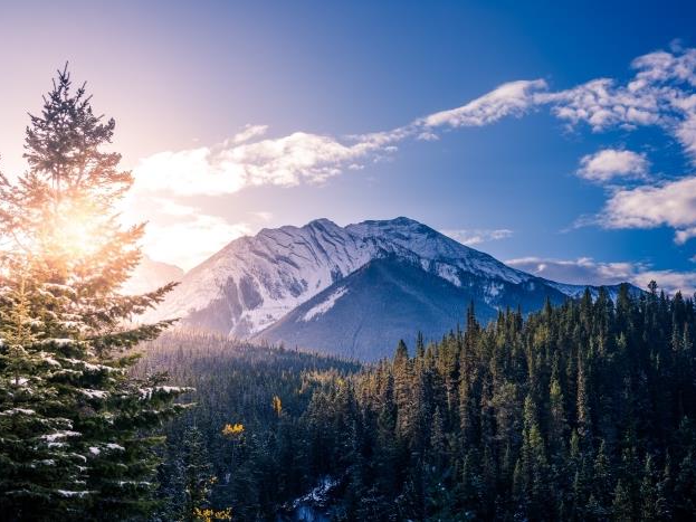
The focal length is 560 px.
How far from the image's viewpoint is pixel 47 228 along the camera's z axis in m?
21.4

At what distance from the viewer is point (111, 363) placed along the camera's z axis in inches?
742

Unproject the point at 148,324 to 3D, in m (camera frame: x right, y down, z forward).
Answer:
(-6.92, 2.20, 19.50)

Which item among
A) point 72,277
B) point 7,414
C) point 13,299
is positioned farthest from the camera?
point 72,277

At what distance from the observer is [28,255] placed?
1989 cm

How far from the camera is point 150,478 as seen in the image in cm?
2033

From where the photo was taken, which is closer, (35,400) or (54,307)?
(35,400)

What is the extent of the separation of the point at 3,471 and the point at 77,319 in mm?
5965

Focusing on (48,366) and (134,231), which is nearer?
(48,366)

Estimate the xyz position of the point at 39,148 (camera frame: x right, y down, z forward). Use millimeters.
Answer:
(-11983, -4378, 21940)

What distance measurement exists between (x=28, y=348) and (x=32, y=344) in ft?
0.54

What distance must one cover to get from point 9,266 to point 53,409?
587 cm

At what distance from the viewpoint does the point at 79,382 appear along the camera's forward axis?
58.6 ft

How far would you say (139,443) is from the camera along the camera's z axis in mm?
18701

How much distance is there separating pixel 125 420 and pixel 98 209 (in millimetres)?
8823

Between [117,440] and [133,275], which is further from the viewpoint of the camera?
[133,275]

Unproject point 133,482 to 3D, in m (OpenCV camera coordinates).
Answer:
(-6.55, 6.74, 17.21)

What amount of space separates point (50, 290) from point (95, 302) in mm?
1812

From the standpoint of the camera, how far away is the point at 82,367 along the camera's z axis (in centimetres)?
1727

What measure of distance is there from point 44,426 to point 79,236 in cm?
889

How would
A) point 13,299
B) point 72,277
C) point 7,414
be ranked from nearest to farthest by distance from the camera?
point 7,414 < point 13,299 < point 72,277

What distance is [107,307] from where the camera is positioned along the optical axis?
20.7m

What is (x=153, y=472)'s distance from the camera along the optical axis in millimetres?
18761
